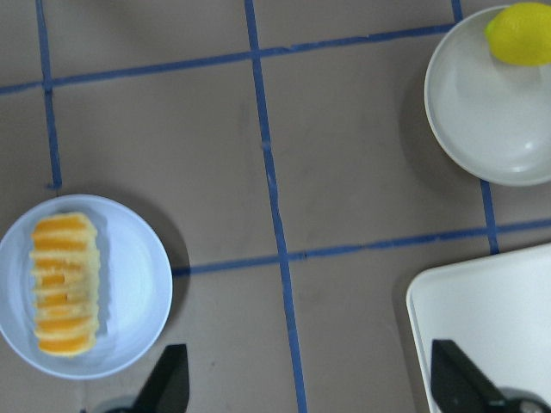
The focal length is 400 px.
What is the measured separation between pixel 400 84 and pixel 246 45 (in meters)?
0.182

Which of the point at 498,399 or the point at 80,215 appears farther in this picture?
the point at 80,215

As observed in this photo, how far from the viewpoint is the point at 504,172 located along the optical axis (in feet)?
1.451

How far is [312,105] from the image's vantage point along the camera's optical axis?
457 millimetres

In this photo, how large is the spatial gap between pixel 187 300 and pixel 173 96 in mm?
234

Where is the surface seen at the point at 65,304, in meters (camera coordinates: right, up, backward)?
(-0.218, -0.101, -0.411)

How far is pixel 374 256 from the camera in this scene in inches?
17.78

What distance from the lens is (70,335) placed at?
0.412m

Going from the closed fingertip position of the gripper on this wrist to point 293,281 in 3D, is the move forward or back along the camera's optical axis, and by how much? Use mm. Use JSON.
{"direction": "forward", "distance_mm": 292}

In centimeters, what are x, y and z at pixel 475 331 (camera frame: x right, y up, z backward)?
(22.1, -14.0, -44.6)

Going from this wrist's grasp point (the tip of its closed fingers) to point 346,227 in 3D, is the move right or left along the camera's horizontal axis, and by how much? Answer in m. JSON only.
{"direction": "right", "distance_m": 0.066}

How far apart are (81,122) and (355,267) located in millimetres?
355

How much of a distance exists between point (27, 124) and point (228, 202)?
0.820 ft

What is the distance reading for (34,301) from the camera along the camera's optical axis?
1.480 ft

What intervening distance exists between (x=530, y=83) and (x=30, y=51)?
57.4cm

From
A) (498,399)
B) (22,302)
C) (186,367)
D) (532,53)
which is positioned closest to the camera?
(498,399)

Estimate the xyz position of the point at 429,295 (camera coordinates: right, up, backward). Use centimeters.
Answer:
(17.0, -10.0, -44.8)

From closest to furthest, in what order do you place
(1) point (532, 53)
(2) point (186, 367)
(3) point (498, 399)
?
1. (3) point (498, 399)
2. (2) point (186, 367)
3. (1) point (532, 53)

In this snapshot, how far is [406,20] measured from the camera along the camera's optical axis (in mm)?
458

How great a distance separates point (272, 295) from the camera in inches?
17.82

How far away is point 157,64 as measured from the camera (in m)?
0.460

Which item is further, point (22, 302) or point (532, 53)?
point (22, 302)

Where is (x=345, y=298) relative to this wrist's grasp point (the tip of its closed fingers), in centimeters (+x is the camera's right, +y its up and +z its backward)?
(6.5, -4.7, -29.1)

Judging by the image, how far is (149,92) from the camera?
46.0 cm

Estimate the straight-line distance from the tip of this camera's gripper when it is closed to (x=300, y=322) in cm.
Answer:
30.1

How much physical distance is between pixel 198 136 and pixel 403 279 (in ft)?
0.928
